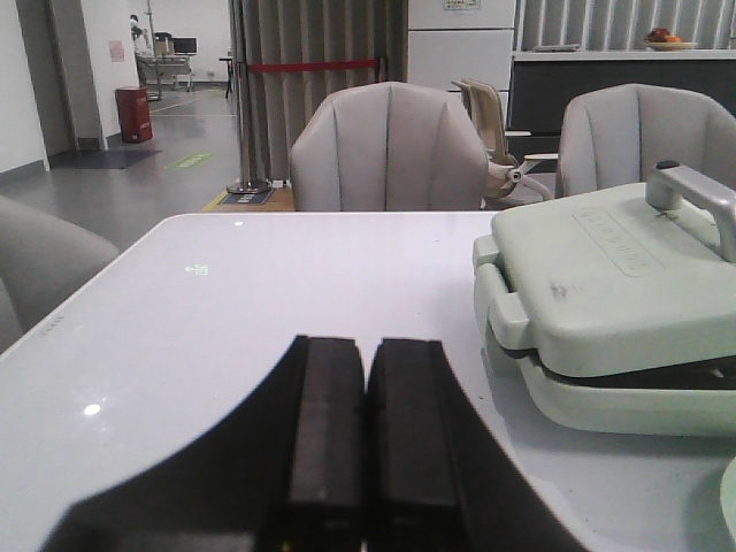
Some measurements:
- The spot at pixel column 368, row 170 is further than the spot at pixel column 77, row 441 by how much?
- 1077 millimetres
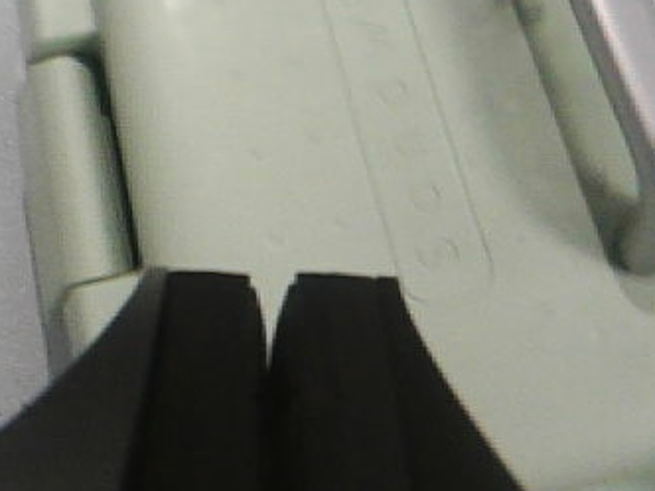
- The spot at pixel column 283, row 227 is further than the spot at pixel column 241, row 369 by how much?
- 189 millimetres
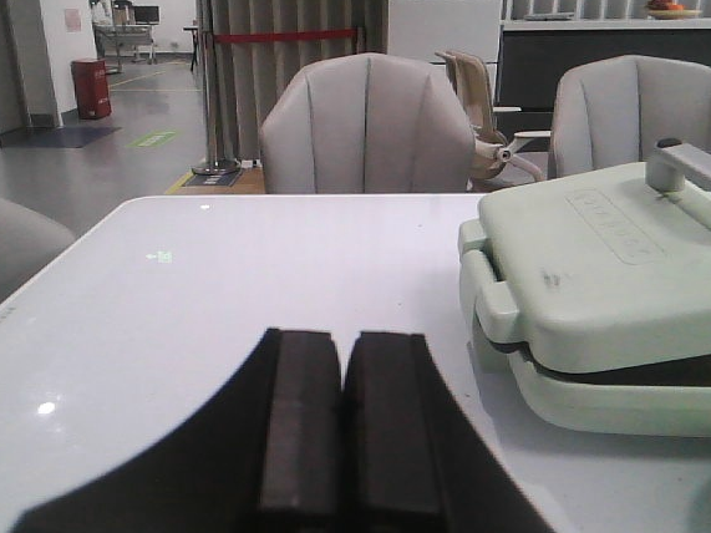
- The spot at pixel column 335, row 158 is further than the spot at pixel column 544, row 391 by how much?
- 1102 millimetres
